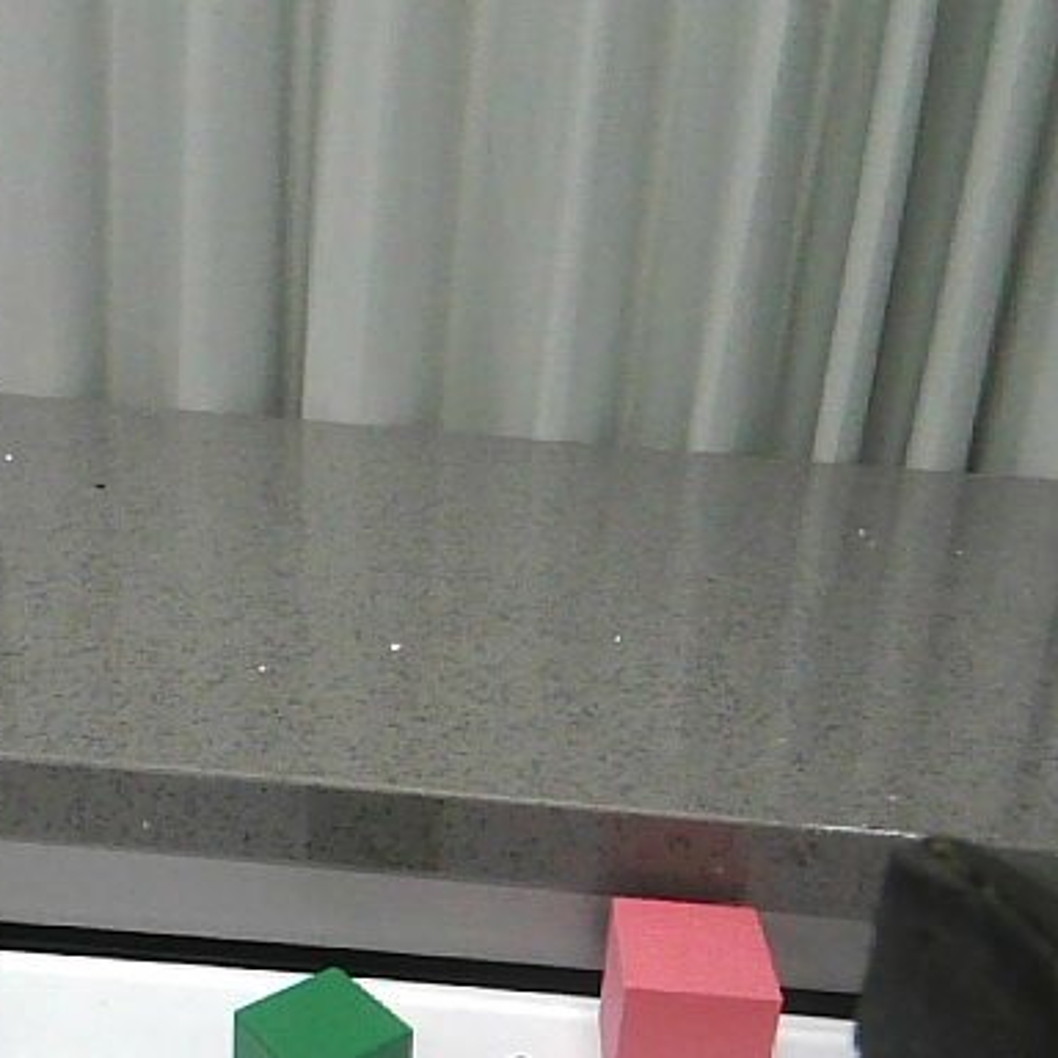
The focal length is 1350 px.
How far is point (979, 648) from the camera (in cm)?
77.2
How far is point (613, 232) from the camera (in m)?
1.13
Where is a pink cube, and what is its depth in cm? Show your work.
Location: (692, 990)
Edge pixels: (600, 1003), (779, 1018)
Size in the image = √((779 − 600)² + (1018 − 1003)²) = 180 px
Actual size ≈ 6.9 cm
Distance from the camera = focal length × actual size ÷ size in the image = 1350 × 6.9 ÷ 180 = 51.8 cm
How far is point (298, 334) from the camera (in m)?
1.22
